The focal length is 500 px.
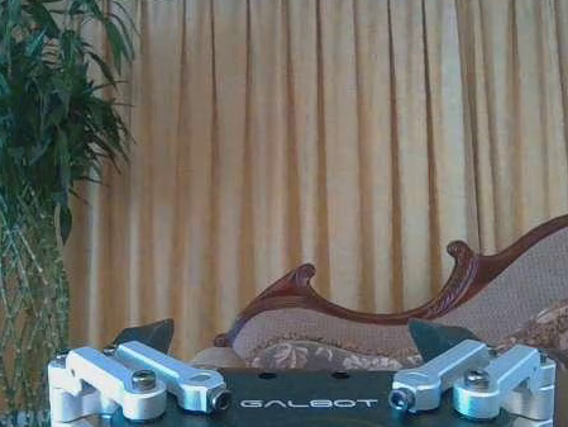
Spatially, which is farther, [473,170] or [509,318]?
[473,170]

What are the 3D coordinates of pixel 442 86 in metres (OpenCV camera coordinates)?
(0.739, -0.592, 2.345)

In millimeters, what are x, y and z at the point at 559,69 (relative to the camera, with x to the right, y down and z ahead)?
(1301, -682, 2372)

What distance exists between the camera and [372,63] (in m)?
2.40

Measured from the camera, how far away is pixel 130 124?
7.972ft

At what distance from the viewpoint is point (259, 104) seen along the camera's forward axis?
7.939 ft

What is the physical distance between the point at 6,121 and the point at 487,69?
2075 millimetres

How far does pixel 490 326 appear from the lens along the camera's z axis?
172.0 centimetres

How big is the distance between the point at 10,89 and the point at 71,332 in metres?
1.23

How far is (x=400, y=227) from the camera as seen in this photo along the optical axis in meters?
2.34

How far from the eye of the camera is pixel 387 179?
7.723ft

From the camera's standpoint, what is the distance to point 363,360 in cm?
158.0

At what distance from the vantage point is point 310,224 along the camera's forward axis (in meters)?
2.37

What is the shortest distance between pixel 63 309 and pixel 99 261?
56.6 centimetres

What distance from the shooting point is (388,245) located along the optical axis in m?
2.34

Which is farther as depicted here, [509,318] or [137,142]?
[137,142]

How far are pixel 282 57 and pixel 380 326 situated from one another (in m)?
1.37

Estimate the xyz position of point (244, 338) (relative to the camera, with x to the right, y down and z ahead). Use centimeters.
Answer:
(-14.1, 44.9, 177.5)

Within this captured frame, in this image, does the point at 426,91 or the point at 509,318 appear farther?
the point at 426,91

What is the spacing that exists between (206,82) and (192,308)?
1105mm

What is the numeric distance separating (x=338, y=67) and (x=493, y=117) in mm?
769
